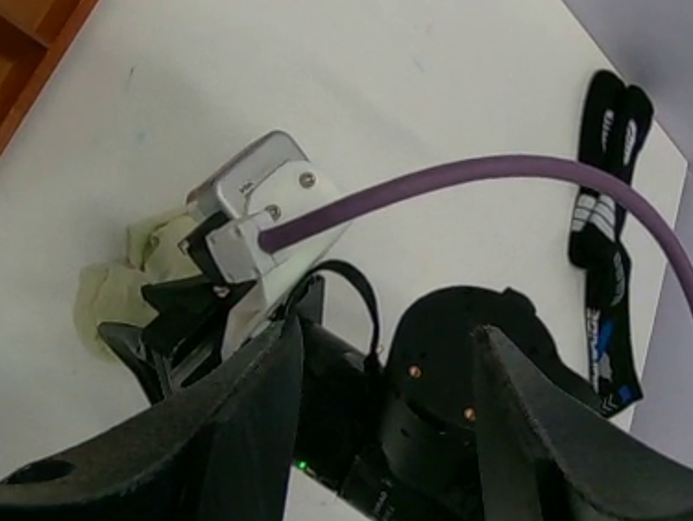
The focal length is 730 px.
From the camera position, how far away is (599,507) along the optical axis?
5.6 centimetres

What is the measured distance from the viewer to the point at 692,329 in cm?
89.9

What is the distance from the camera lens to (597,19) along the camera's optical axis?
0.73 meters

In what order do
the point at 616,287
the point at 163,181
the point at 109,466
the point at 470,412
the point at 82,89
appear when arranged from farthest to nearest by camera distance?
1. the point at 616,287
2. the point at 163,181
3. the point at 82,89
4. the point at 470,412
5. the point at 109,466

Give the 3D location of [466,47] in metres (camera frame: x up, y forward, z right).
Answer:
(0.187, 0.625, 0.106)

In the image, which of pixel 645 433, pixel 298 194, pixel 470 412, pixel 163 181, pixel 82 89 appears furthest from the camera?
pixel 645 433

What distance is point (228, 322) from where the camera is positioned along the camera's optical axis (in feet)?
0.94

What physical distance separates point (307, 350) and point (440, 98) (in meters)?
0.36

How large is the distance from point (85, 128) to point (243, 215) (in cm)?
20.6

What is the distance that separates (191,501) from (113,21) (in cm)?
39.3

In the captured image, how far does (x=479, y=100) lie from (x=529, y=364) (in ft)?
1.83

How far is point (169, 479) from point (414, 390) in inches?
6.14

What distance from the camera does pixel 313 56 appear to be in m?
0.51

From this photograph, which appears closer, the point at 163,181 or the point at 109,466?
the point at 109,466

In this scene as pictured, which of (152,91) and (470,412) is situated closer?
(470,412)

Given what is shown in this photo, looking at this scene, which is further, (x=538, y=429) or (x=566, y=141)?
(x=566, y=141)

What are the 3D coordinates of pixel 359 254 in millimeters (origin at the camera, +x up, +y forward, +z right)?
(5, 557, 11)

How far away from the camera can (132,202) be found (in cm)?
43.5

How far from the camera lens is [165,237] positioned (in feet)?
1.41

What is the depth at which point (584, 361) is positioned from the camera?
79.2cm

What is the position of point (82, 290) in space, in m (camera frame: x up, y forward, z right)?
(-0.017, 0.418, -0.146)

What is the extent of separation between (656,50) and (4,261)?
25.89 inches

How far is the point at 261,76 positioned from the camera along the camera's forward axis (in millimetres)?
488
